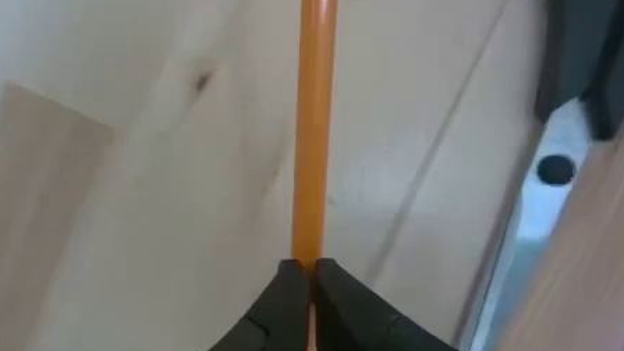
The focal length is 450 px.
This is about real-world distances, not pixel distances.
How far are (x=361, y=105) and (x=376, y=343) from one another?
95 mm

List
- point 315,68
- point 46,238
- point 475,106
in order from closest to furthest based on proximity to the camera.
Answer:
point 315,68, point 46,238, point 475,106

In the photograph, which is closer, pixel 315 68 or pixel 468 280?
pixel 315 68

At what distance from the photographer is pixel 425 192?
15.1cm

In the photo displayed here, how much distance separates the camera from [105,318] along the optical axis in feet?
0.443

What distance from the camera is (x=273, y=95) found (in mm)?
144

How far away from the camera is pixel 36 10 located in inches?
5.28

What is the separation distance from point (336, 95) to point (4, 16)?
10.7 cm

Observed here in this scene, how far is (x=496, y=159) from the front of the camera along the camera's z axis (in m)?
0.154

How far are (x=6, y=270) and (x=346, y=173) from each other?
0.112m

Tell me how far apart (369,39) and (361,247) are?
6.6 cm

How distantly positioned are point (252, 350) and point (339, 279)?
3.4cm

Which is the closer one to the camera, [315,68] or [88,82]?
[315,68]

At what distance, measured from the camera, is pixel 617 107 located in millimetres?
151

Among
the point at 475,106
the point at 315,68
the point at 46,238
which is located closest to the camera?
the point at 315,68

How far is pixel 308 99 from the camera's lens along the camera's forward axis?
9.7cm

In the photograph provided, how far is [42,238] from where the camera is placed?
13.3cm

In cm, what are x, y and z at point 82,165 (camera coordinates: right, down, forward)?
(-7.2, -0.3, 13.5)

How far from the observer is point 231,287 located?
5.55 inches

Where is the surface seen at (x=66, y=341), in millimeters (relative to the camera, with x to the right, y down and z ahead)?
(-78, 53, 133)

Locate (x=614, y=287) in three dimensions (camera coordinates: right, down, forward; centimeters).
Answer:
(10.0, 3.8, 15.9)

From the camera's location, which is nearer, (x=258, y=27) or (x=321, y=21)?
(x=321, y=21)
